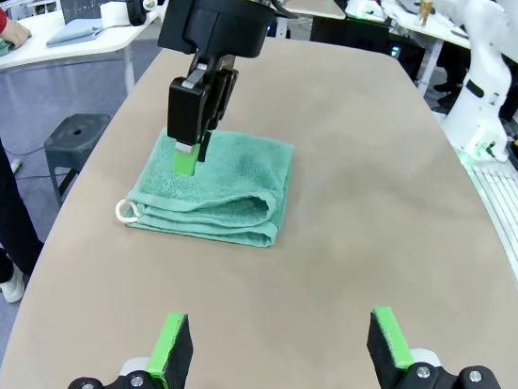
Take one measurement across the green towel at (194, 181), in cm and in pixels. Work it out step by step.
Physical span: about 18.2 cm
Endpoints: (141, 173), (286, 195)
Apparent span = sqrt((286 - 141)^2 + (195 - 173)^2) = 147 px
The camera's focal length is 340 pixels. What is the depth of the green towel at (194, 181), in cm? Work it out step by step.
Distance = focal length * physical span / apparent span = 340 * 18.2 / 147 = 42.1 cm
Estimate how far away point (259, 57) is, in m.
0.704
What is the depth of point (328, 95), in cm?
61.4
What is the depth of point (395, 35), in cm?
232.1
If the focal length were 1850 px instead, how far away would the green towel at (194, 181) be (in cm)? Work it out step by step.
Distance = focal length * physical span / apparent span = 1850 * 18.2 / 147 = 229.0 cm
